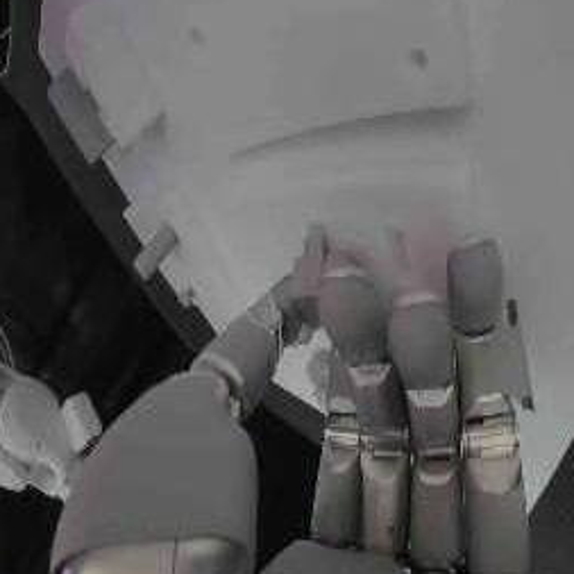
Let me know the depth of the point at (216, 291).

261 millimetres

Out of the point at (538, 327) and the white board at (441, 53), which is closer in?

the white board at (441, 53)

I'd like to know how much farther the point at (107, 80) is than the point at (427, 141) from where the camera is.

80 millimetres

